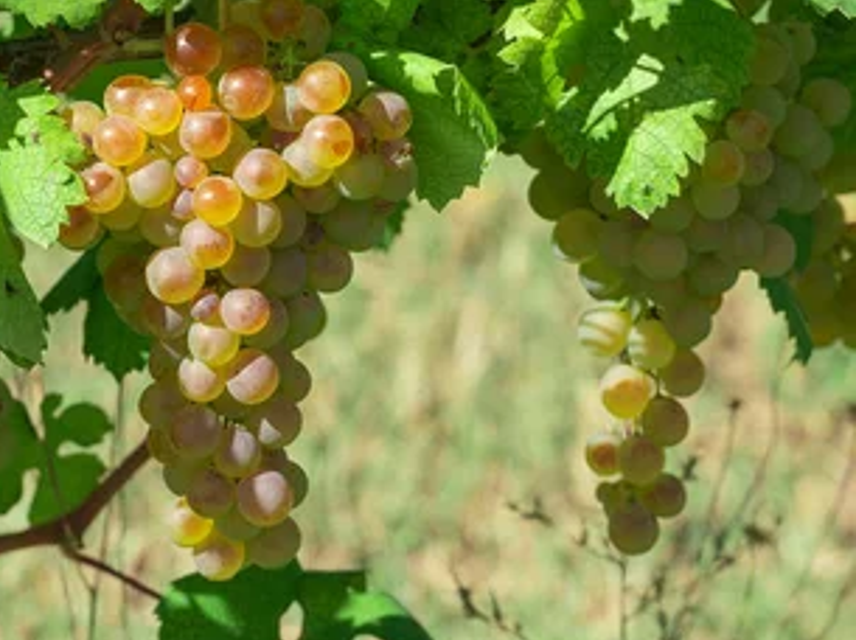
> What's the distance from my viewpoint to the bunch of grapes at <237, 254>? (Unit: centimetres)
98 centimetres
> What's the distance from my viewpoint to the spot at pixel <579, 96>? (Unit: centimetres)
100 centimetres
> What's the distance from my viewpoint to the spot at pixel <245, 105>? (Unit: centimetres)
96 centimetres
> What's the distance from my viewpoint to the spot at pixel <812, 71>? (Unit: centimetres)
112 centimetres
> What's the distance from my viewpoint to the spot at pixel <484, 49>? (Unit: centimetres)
102 centimetres
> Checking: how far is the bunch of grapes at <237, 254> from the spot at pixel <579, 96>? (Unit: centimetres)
11 centimetres
